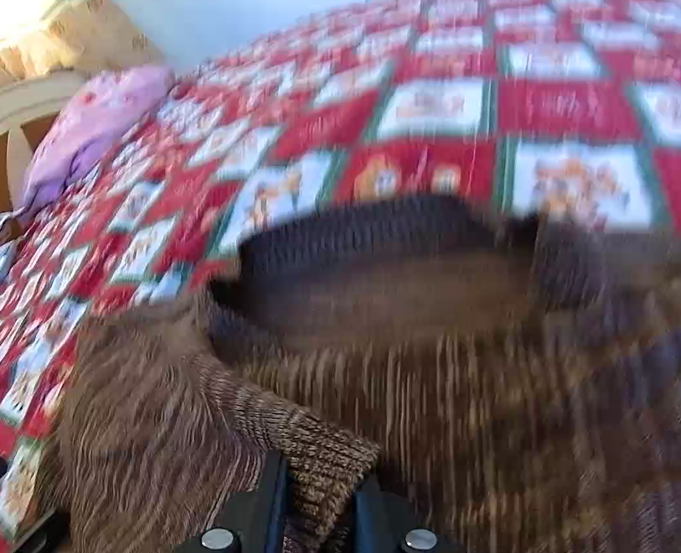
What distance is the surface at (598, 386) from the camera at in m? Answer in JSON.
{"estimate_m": 0.103}

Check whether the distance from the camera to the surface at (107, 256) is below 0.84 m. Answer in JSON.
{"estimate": true}

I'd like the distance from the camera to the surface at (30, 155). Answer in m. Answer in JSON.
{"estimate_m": 1.098}

